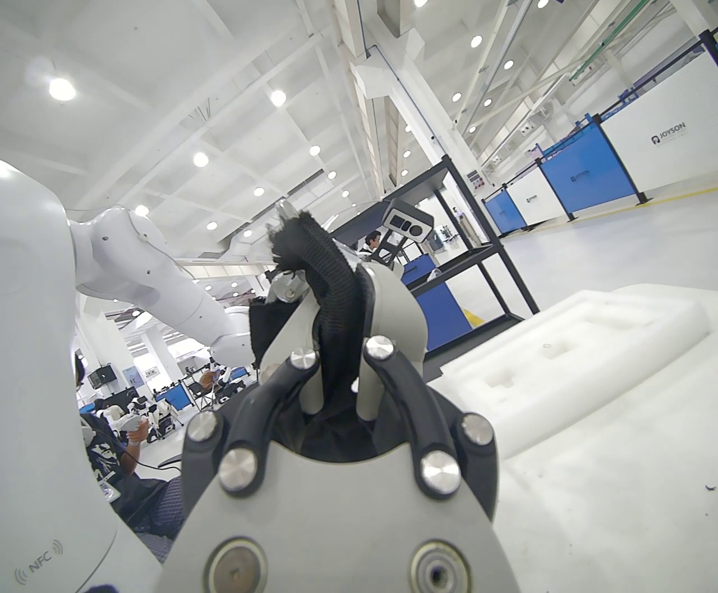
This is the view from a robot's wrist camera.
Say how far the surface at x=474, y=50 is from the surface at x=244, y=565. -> Around 641.4 centimeters.
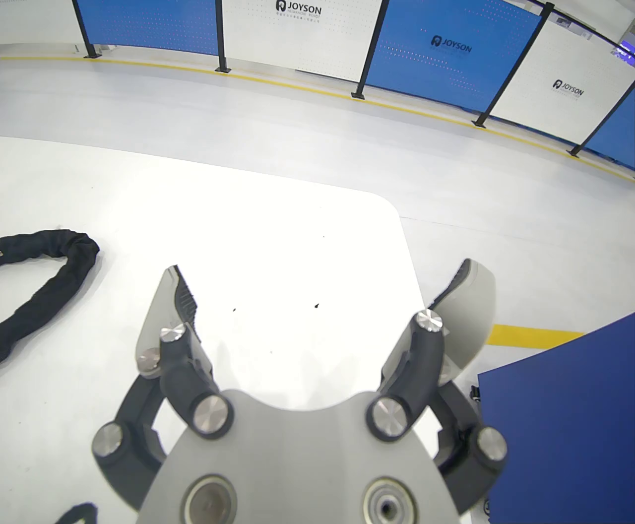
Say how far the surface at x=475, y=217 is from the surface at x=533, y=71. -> Around 205.3 centimeters.
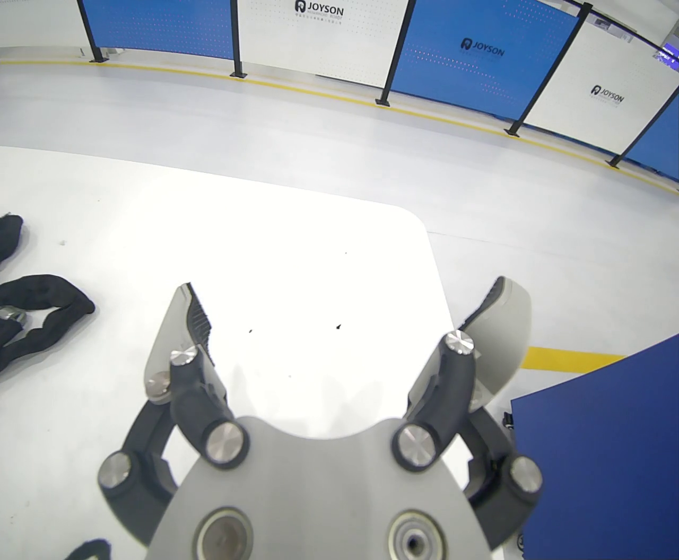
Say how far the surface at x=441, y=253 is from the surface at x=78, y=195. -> Around 134.2 centimeters.
